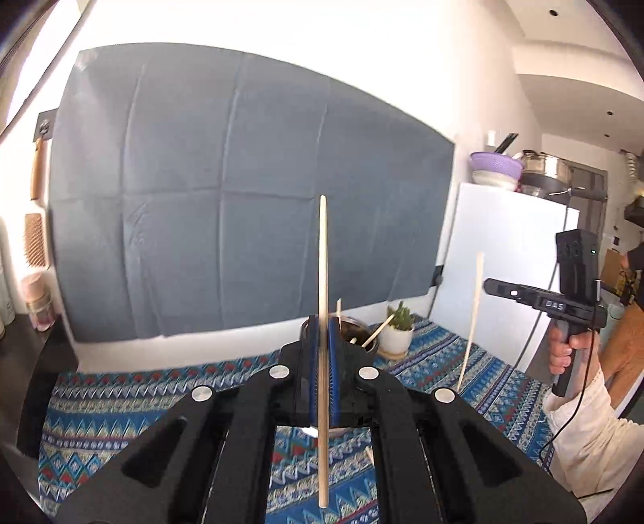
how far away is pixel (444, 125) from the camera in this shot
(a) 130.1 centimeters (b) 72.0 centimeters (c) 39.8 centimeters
(b)
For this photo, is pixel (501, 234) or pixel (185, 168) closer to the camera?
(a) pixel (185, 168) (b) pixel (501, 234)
(a)
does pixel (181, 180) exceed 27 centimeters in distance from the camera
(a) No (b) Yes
(b)
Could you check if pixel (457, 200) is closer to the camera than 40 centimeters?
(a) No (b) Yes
(a)
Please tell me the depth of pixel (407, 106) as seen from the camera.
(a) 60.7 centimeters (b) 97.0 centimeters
(a)
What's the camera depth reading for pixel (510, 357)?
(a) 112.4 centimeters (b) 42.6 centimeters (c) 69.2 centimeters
(c)
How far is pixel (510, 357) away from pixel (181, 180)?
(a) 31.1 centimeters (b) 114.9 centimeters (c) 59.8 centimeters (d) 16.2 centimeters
(b)
